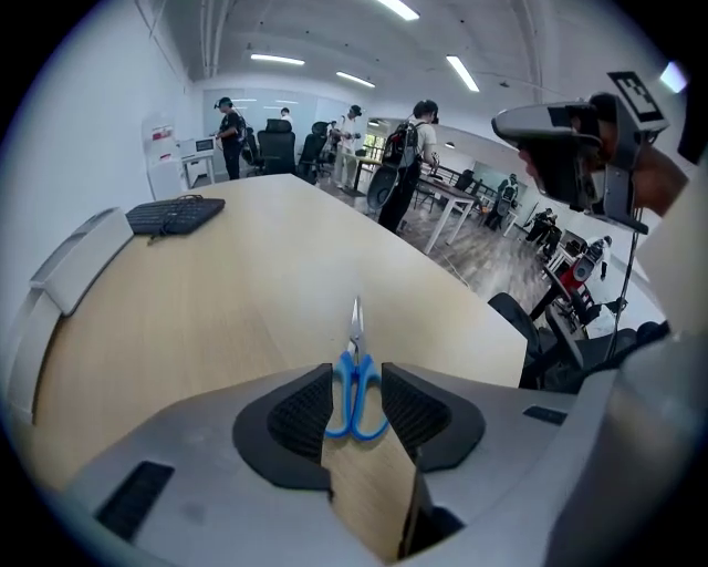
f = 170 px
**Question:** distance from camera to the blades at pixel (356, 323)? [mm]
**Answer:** 188 mm from the camera.

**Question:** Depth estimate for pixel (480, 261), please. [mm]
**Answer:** It's 2059 mm away.

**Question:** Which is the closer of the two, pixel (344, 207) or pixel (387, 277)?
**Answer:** That's pixel (387, 277).

